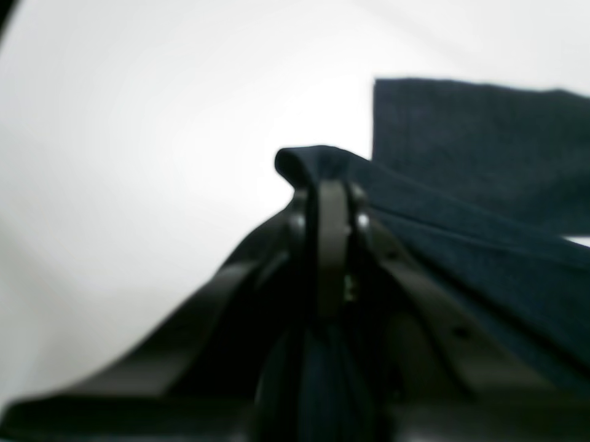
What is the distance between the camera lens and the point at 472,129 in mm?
201

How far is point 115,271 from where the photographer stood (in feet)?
0.66

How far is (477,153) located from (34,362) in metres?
0.28

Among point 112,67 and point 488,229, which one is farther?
point 112,67

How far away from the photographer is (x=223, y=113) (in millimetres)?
227

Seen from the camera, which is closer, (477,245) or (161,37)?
(477,245)

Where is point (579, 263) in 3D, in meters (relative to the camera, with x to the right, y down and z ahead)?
(0.161, 0.024, 0.176)

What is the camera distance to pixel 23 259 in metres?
0.21

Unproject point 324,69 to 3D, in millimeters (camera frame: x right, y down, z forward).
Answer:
(21, -106, 232)

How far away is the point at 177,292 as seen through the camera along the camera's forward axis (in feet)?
0.63

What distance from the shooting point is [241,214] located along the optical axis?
0.20 metres

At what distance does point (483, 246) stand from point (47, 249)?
0.25 metres

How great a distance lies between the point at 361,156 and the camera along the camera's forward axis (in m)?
0.20

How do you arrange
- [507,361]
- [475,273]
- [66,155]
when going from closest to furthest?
[507,361] < [475,273] < [66,155]

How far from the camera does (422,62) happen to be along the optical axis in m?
0.23

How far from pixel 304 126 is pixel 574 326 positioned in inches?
7.70

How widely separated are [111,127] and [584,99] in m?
0.32

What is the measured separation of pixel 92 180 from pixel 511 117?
0.27 m

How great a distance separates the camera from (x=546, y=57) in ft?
0.73

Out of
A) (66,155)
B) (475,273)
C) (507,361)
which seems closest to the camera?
(507,361)

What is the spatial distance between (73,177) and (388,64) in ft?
0.72

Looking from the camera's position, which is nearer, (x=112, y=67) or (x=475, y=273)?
(x=475, y=273)

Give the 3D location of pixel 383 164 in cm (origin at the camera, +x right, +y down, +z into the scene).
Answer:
(5.3, -3.3, 19.6)
